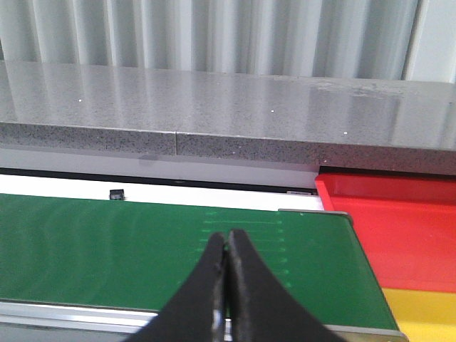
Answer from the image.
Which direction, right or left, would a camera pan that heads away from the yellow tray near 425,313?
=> left
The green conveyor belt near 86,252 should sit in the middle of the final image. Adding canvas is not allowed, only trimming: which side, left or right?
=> right
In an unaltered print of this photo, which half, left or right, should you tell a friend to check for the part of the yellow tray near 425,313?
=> right
